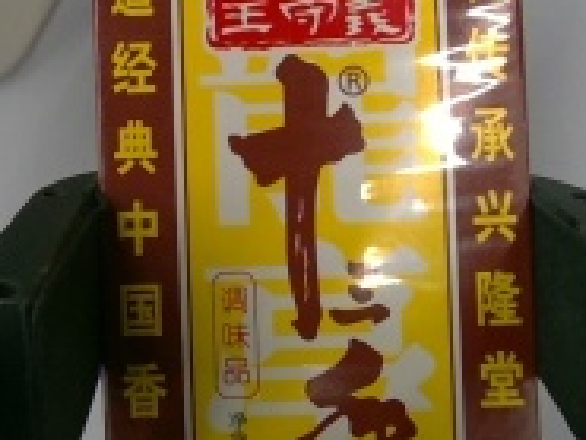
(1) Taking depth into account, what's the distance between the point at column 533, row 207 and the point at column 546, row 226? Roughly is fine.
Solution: 4mm
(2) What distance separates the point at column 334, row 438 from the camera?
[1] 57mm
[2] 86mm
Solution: 2
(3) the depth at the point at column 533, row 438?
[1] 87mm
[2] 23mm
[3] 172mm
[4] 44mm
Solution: 1
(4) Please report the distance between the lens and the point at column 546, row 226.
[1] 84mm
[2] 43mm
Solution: 1
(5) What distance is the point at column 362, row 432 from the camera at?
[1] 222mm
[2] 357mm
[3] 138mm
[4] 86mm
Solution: 4
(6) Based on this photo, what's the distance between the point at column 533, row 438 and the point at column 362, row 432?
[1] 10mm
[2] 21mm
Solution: 2
